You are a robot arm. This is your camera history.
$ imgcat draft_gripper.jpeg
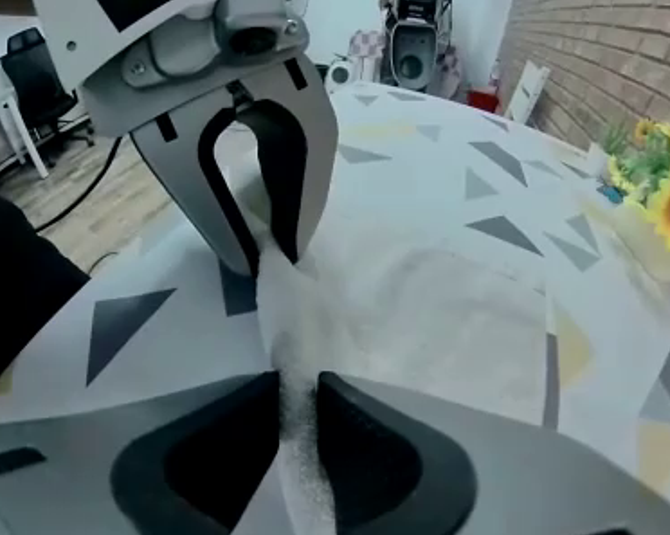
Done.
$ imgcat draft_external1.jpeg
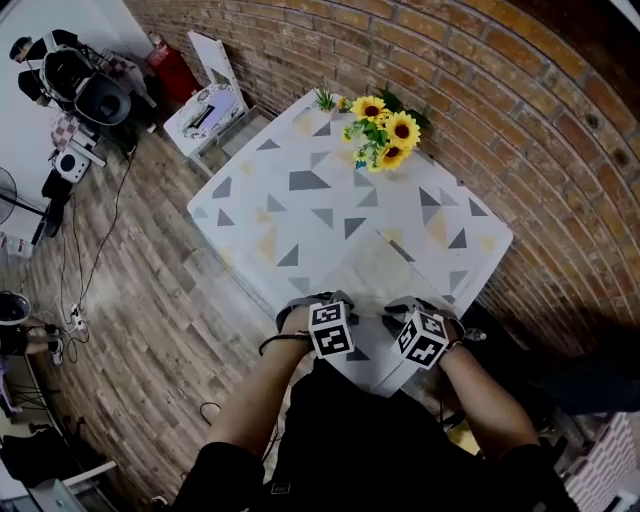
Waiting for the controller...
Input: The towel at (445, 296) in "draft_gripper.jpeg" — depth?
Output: 0.186 metres.
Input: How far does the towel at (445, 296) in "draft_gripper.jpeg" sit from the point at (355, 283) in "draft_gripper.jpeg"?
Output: 0.064 metres.
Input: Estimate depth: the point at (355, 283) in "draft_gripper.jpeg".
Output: 0.185 metres.
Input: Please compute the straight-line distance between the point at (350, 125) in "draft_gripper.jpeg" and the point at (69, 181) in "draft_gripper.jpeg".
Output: 2.296 metres.
